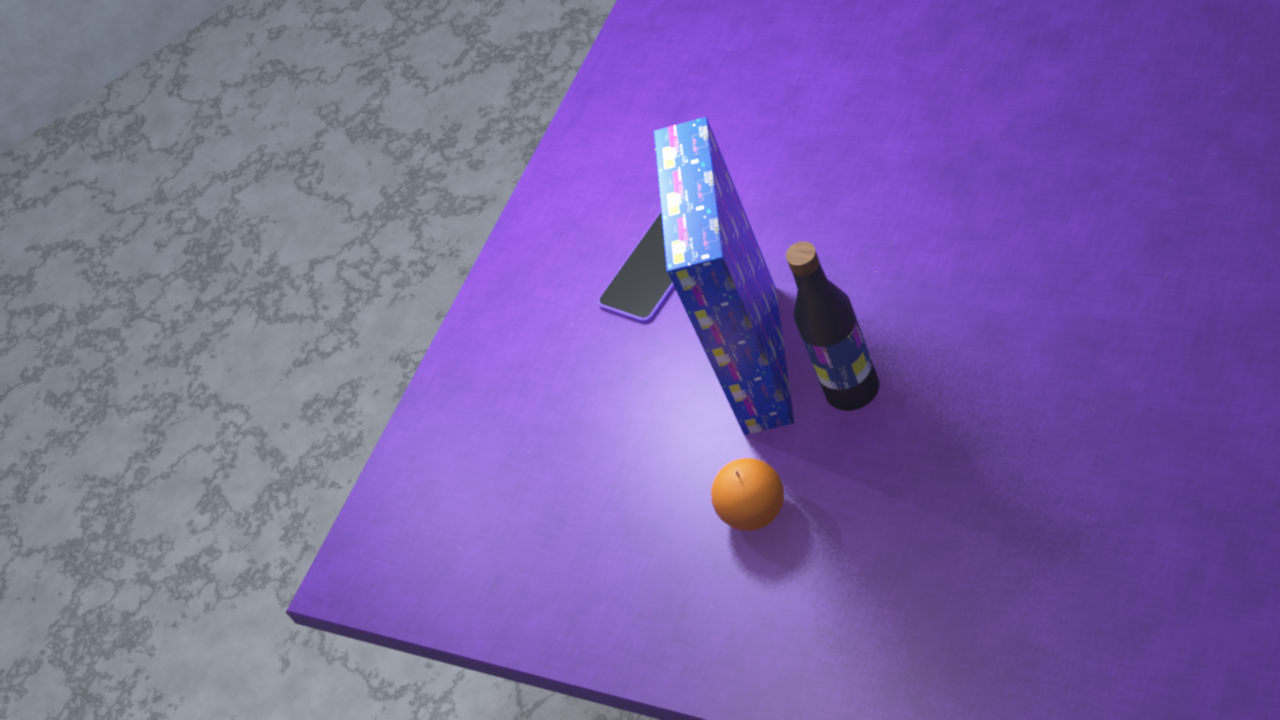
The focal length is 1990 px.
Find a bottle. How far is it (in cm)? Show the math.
Location: (831, 333)
Opposite edges: (801, 335), (855, 315)
Span in the image = √((855 - 801)² + (335 - 315)²) = 58 px
Actual span ≈ 5.9 cm
Depth = focal length · actual span / span in the image = 1990 · 5.9 / 58 = 202.4 cm
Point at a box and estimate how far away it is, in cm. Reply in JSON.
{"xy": [722, 276], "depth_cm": 193.1}
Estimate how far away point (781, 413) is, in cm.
210.9
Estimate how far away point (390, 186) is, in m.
3.916
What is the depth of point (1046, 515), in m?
1.965
